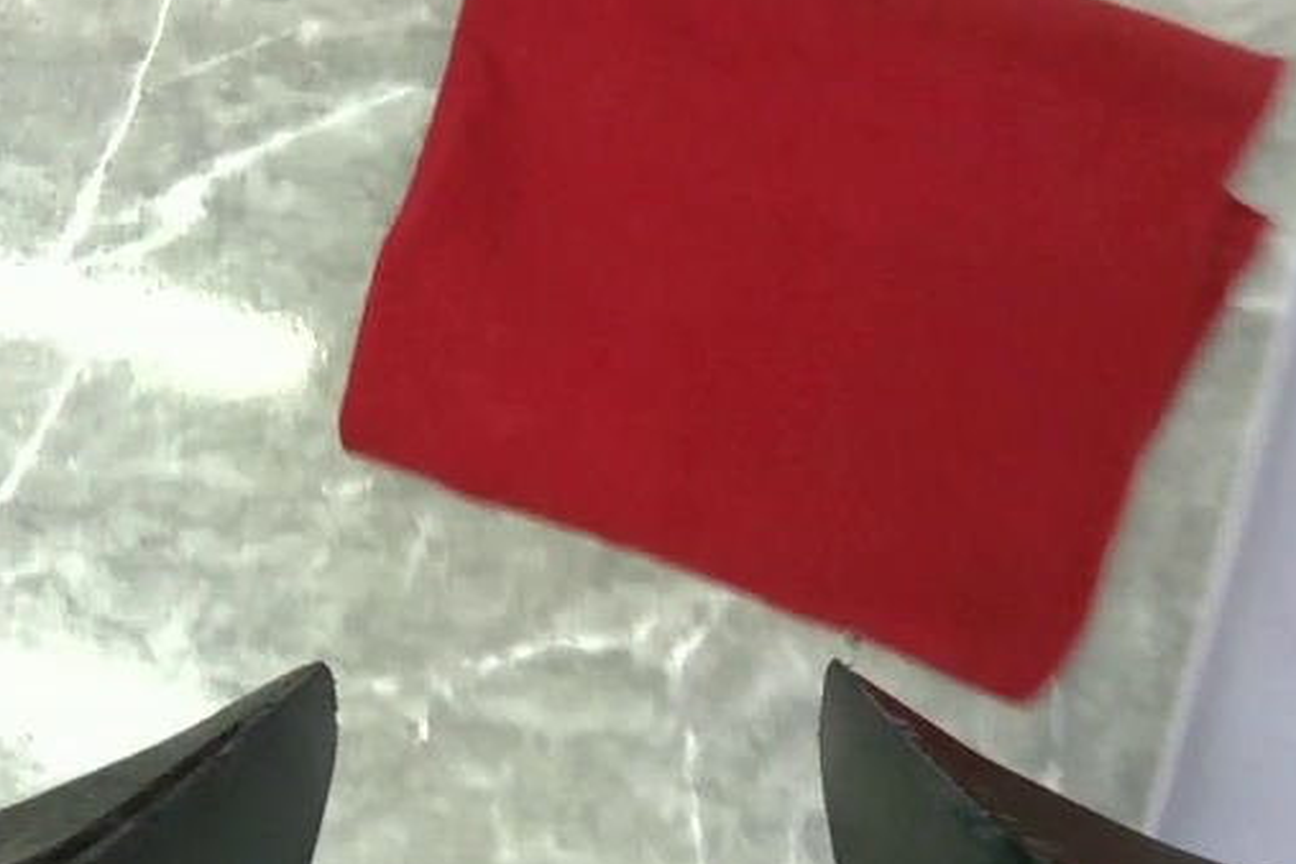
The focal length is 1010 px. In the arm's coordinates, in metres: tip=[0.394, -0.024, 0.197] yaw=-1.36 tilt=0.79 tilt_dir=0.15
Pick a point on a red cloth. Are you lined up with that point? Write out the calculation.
Red cloth: pixel (801, 279)
Going straight down, the gripper lands at: (563, 575)
Offset right in the picture ≈ 0.072 m
Offset up in the picture ≈ 0.092 m
Picture right, in the arm's axes = (cos(yaw), sin(yaw)) = (cos(-1.36), sin(-1.36)) = (0.209, -0.978)
Picture up, in the arm's axes = (-sin(yaw), cos(yaw)) = (0.978, 0.209)
Move = offset right * picture right + offset up * picture up = 0.072 * (0.209, -0.978) + 0.092 * (0.978, 0.209) = (0.105, -0.051) m
Goal = tip + move = (0.394, -0.024) + (0.105, -0.051) = (0.499, -0.075) m
Distance to move = sqrt(0.105^2 + (-0.051)^2) = 0.117 m
Lined up (within 0.02 m)? 0.117 >= 0.02, so no
